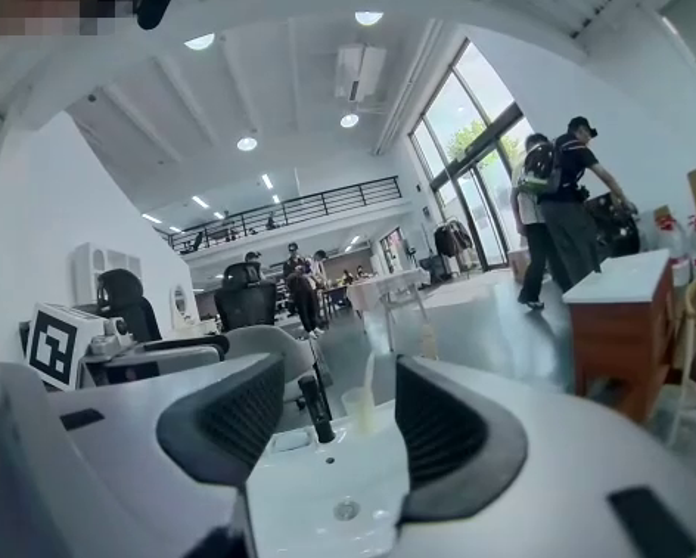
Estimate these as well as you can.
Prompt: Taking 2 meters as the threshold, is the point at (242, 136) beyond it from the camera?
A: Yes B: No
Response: A

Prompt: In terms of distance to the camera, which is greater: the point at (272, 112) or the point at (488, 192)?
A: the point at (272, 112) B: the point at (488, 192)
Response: A

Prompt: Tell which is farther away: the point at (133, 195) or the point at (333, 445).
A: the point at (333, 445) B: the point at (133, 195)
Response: B

